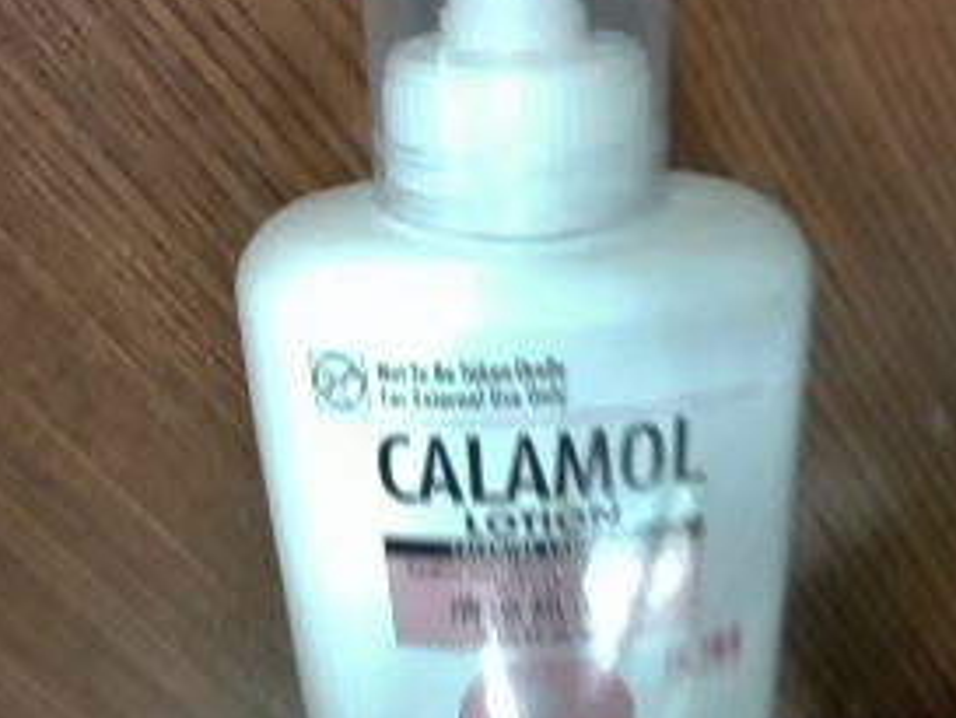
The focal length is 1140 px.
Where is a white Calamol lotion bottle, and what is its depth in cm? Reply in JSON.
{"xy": [527, 309], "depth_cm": 11.0}
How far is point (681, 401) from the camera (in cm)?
11.6
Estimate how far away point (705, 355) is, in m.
0.114
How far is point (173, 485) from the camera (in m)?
0.154
